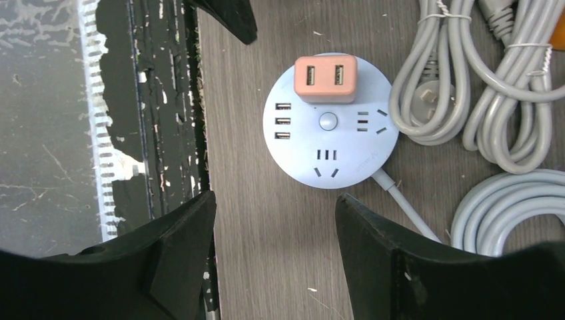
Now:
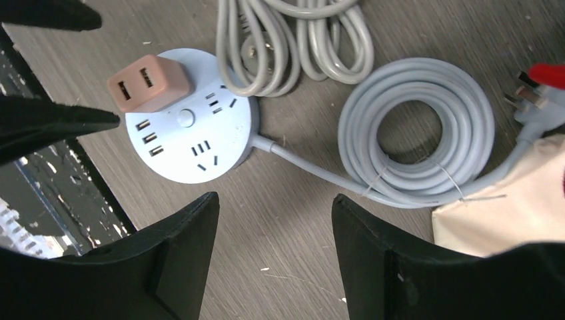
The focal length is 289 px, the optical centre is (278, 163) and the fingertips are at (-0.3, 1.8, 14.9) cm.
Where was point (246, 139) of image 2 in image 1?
[376, 169]
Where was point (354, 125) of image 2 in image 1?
[488, 214]
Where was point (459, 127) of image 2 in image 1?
out of view
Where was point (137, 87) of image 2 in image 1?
[323, 78]
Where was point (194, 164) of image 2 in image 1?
[311, 165]
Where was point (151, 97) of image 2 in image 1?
[329, 93]
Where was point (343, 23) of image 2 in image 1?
[522, 111]
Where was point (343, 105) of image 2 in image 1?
[477, 182]
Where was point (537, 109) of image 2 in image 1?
out of view
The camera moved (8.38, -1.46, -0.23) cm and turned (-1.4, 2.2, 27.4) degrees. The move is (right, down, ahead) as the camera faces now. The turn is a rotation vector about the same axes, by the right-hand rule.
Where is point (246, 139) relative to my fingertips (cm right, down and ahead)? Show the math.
Same point in image 1: (376, 169)
Lens distortion: small
Corrected for the turn = (376, 169) rotated by (1.4, -2.2, -27.4) degrees = (355, 119)
Disparity in x = 355 - 246 = 109 px
Pixels from centre = 355 - 278 = 77 px
Depth = (focal length * move right - pixels from centre * move ahead) / disparity = (289 * 8.38 - 77 * (-0.23)) / 109 = (2421.82 - (-17.71)) / 109 = 2439.53 / 109 = 22.4 cm
Right of the camera = (x - centre x) * depth / focal length = (246 - 278) * 22.4 / 289 = -2.5 cm
Down from the camera = (y - centre y) * depth / focal length = (139 - 163) * 22.4 / 289 = -1.9 cm
From the fingertips = (right, down, depth) - fingertips = (-2.5, -1.9, 22.4) - (-0.3, 1.8, 14.9) = (-2.2, -3.7, 7.5) cm
Between the fingers? no
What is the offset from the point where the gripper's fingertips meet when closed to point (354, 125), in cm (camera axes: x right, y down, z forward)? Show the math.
Same point in image 1: (488, 214)
Lens distortion: small
Corrected for the turn = (488, 214) rotated by (1.4, -2.2, -27.4) degrees = (470, 109)
Disparity in x = 470 - 354 = 116 px
Pixels from centre = 470 - 278 = 192 px
Depth = (focal length * move right - pixels from centre * move ahead) / disparity = (289 * 8.38 - 192 * (-0.23)) / 116 = (2421.82 - (-44.16)) / 116 = 2465.98 / 116 = 21.3 cm
Right of the camera = (x - centre x) * depth / focal length = (354 - 278) * 21.3 / 289 = 5.6 cm
Down from the camera = (y - centre y) * depth / focal length = (125 - 163) * 21.3 / 289 = -2.8 cm
From the fingertips = (right, down, depth) - fingertips = (5.6, -2.8, 21.3) - (-0.3, 1.8, 14.9) = (5.9, -4.6, 6.4) cm
Between the fingers? no
